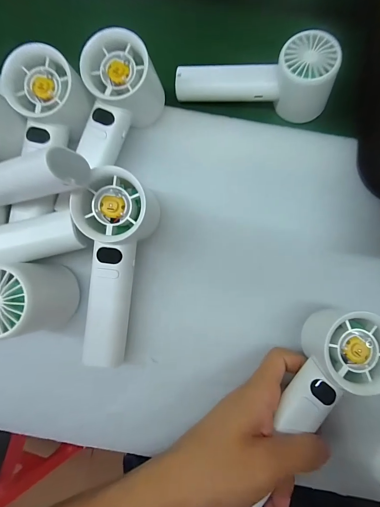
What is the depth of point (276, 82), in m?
0.236
